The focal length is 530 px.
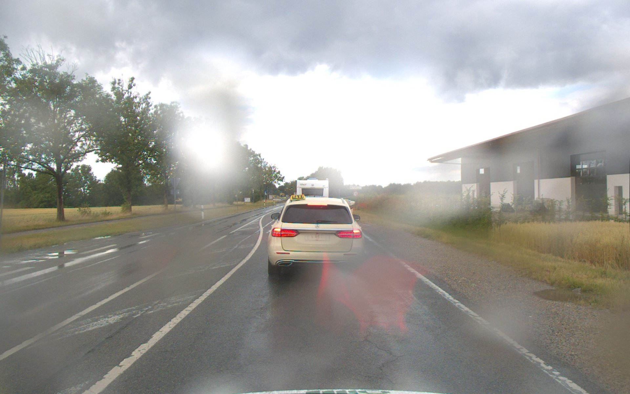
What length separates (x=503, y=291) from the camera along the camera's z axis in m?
9.37

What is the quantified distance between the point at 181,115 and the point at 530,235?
5246cm

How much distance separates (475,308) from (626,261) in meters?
7.24

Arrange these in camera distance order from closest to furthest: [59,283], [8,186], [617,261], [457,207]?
1. [59,283]
2. [617,261]
3. [8,186]
4. [457,207]

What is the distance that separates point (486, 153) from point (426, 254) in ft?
203

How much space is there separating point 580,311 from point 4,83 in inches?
919

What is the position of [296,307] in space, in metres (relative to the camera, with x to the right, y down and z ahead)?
(-0.40, 1.86, 9.08)

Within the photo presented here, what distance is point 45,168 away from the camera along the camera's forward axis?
37268 millimetres

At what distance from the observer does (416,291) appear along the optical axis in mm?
8649

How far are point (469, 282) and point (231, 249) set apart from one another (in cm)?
757

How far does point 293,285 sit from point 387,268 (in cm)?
295

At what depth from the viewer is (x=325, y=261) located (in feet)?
30.1

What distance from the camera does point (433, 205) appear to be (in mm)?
34624

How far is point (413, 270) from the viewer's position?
36.2 ft

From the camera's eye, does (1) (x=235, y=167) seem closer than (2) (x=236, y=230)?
No

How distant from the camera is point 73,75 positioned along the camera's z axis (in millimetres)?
38691

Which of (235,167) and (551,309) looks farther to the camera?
(235,167)

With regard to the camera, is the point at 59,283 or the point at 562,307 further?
the point at 59,283

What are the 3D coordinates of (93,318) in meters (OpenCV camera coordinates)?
(-2.86, 1.50, 6.67)

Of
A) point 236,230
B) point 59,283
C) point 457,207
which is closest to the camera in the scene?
point 59,283

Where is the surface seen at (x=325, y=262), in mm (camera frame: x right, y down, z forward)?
(101, 1123, 9038)

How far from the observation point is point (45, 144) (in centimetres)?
3539

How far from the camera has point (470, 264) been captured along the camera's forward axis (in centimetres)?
1271
